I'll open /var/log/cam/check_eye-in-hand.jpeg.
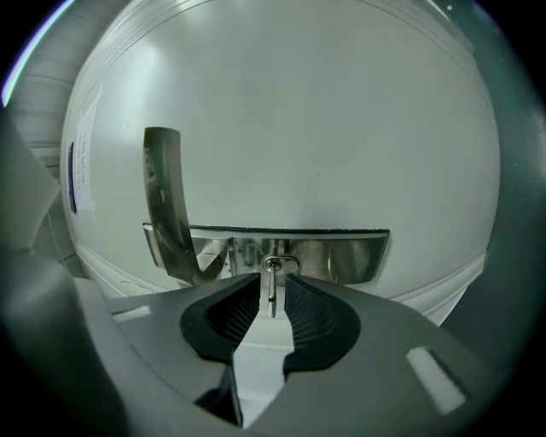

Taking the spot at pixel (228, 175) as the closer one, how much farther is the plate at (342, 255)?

Behind the spot at pixel (228, 175), at a greater camera distance, sits the plate at (342, 255), by 2.1 centimetres.

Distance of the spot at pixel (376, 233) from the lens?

The spot at pixel (376, 233) has a depth from the camera of 11.3 centimetres.

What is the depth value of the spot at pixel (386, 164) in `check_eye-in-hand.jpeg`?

The camera's distance to the spot at pixel (386, 164) in `check_eye-in-hand.jpeg` comes out to 8.9 centimetres.

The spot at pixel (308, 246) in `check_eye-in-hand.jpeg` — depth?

The photo places the spot at pixel (308, 246) in `check_eye-in-hand.jpeg` at a depth of 12.5 centimetres.

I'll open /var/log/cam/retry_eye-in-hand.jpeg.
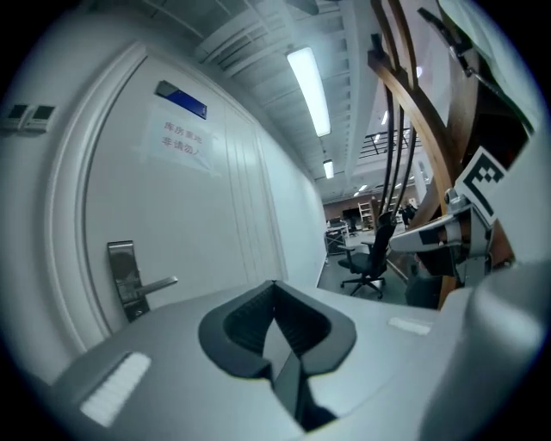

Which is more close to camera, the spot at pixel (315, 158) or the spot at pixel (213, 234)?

Of the spot at pixel (315, 158) and the spot at pixel (213, 234), the camera is closer to the spot at pixel (213, 234).

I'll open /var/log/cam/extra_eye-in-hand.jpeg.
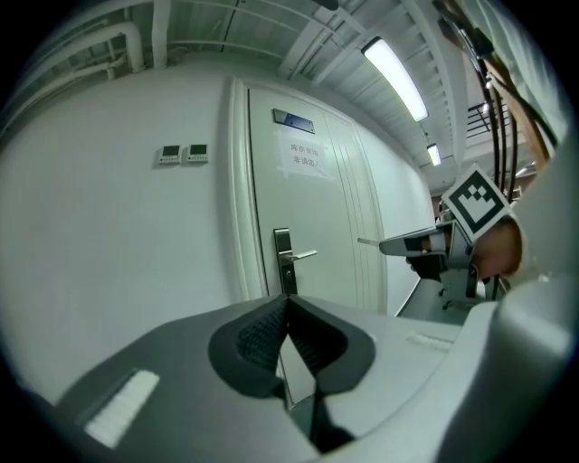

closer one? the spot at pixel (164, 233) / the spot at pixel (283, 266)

Comparing the spot at pixel (164, 233) and the spot at pixel (283, 266), the smaller distance from the camera belongs to the spot at pixel (164, 233).

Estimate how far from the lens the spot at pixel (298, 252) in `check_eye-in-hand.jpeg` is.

Along the camera's viewing axis, the spot at pixel (298, 252) in `check_eye-in-hand.jpeg` is 12.4 centimetres out.

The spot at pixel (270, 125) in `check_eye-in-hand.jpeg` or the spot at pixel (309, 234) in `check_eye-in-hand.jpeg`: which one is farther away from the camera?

Comparing how far the spot at pixel (270, 125) in `check_eye-in-hand.jpeg` and the spot at pixel (309, 234) in `check_eye-in-hand.jpeg` are from the camera, the farther is the spot at pixel (309, 234) in `check_eye-in-hand.jpeg`.

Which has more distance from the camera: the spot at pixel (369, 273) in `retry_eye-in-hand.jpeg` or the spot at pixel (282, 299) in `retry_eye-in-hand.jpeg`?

Between the spot at pixel (282, 299) in `retry_eye-in-hand.jpeg` and the spot at pixel (369, 273) in `retry_eye-in-hand.jpeg`, the greater distance from the camera belongs to the spot at pixel (369, 273) in `retry_eye-in-hand.jpeg`.

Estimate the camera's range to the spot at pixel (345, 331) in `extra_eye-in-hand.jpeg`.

By my estimate, the spot at pixel (345, 331) in `extra_eye-in-hand.jpeg` is 5.6 centimetres from the camera.

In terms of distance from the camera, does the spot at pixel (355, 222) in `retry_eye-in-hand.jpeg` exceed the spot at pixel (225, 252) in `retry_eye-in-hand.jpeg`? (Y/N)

Y

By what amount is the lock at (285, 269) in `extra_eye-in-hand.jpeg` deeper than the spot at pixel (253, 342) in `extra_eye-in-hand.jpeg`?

The extra depth of the lock at (285, 269) in `extra_eye-in-hand.jpeg` over the spot at pixel (253, 342) in `extra_eye-in-hand.jpeg` is 47.9 centimetres.

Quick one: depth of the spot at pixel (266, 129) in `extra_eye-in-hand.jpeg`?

The spot at pixel (266, 129) in `extra_eye-in-hand.jpeg` has a depth from the camera of 57.4 centimetres.

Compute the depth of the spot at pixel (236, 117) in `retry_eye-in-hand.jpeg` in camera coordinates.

Seen from the camera, the spot at pixel (236, 117) in `retry_eye-in-hand.jpeg` lies at a depth of 75.1 centimetres.

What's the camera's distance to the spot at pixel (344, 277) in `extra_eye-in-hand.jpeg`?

The camera's distance to the spot at pixel (344, 277) in `extra_eye-in-hand.jpeg` comes out to 71.0 centimetres.

